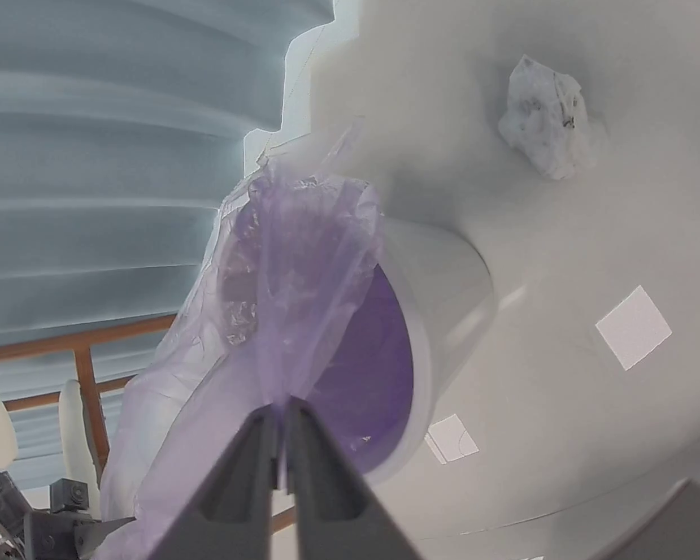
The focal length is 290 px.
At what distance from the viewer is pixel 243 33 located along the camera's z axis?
0.378 meters

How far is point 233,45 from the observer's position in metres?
0.377

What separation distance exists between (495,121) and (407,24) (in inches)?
8.16

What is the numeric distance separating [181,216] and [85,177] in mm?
252

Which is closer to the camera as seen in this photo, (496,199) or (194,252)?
(496,199)

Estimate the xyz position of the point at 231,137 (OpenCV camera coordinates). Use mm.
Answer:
(-238, -299, 533)

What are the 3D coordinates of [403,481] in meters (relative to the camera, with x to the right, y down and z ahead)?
(0.102, 0.339, 0.450)

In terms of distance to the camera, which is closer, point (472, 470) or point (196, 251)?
point (472, 470)

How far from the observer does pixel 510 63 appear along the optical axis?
0.280m

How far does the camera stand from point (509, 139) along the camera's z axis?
294 millimetres

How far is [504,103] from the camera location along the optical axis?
0.972ft

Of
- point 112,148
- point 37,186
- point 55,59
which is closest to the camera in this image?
point 55,59

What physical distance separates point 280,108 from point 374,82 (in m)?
0.189

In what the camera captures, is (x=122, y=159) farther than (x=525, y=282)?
Yes

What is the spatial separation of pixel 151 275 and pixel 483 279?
73.4 cm

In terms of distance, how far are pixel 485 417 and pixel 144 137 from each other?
0.692 m

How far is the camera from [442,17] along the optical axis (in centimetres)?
31.2

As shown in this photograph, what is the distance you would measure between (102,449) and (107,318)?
0.350 metres

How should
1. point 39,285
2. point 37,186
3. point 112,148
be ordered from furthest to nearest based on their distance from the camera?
point 39,285 > point 112,148 > point 37,186

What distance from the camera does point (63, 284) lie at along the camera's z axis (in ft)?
1.545

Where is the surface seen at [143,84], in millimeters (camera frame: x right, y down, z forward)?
(-276, -274, 286)

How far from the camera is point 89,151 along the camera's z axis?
33.1cm

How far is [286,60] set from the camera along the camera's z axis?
1.536 feet
